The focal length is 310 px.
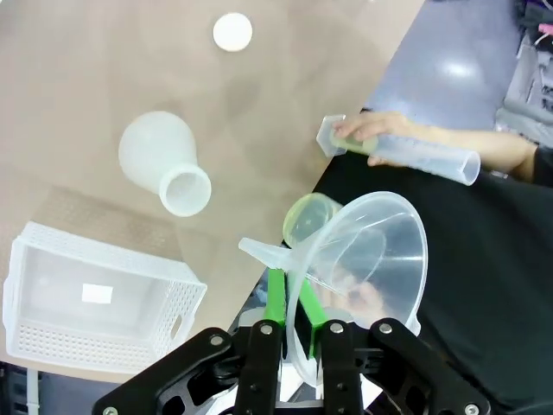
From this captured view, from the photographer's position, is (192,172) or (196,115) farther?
(196,115)

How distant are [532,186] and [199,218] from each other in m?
0.529

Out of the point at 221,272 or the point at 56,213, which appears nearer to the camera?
the point at 56,213

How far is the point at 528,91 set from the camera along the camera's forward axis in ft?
9.441

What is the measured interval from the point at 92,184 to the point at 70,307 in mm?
213

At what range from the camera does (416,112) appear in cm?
192.6

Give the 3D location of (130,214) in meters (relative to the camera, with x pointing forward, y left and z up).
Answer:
(0.419, 0.214, -0.004)

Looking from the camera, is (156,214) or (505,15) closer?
(156,214)

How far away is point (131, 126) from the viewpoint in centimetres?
36.8

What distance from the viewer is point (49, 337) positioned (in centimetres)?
38.6

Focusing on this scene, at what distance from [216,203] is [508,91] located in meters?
3.534

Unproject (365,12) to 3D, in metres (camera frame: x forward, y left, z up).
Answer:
(0.468, -0.155, 0.359)

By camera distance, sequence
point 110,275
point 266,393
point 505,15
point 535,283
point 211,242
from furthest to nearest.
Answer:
point 505,15, point 211,242, point 110,275, point 535,283, point 266,393

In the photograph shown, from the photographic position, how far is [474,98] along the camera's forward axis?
2.235 meters

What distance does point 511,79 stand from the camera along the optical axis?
248.7 cm

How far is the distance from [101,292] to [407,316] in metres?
0.451

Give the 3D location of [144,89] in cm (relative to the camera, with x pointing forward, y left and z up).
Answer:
(35.8, 17.3, 15.9)

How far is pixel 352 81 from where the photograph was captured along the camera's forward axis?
0.521 metres

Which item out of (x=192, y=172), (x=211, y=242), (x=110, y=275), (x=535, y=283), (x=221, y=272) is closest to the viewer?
(x=192, y=172)

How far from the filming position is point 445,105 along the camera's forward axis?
2.048 m

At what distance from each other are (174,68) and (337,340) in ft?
1.273

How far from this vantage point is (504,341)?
35.4cm

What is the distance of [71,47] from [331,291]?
0.392 metres
